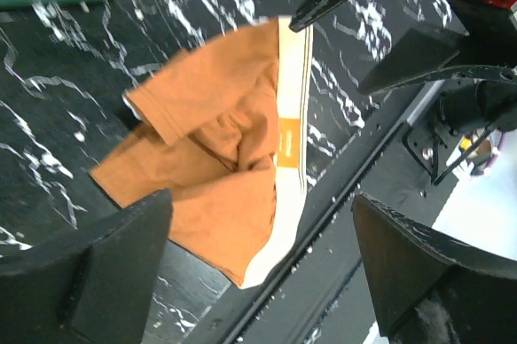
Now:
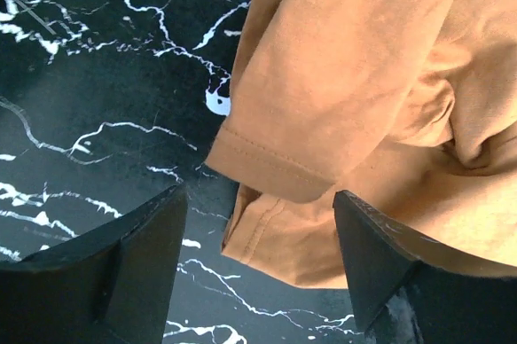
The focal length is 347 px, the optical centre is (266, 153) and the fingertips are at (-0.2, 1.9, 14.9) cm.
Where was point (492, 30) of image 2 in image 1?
[259, 111]
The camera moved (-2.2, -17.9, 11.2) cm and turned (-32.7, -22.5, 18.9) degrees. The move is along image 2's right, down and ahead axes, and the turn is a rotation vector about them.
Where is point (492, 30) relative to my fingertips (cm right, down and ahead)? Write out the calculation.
In image 1: (259, 111)
Lens distortion: small
Corrected for the turn = (259, 111) rotated by (32.7, 22.5, -18.9) degrees = (361, -168)
Parallax in y = -168 - 30 = -198 px
Pixels from centre = -168 - 153 = -321 px
Depth = (focal length * move down - pixels from centre * move ahead) / parallax = (347 * (-17.9) - (-321) * 11.2) / (-198) = (-6211.3 - (-3595.2)) / (-198) = -2616.1 / (-198) = 13.2 cm
Right of the camera: about 8.7 cm
Down from the camera: about -4.8 cm
Offset = (right, down, depth) - fingertips = (8.7, -4.8, 13.2) - (-0.2, 1.9, 14.9) = (8.9, -6.7, -1.7) cm
Between the fingers? no
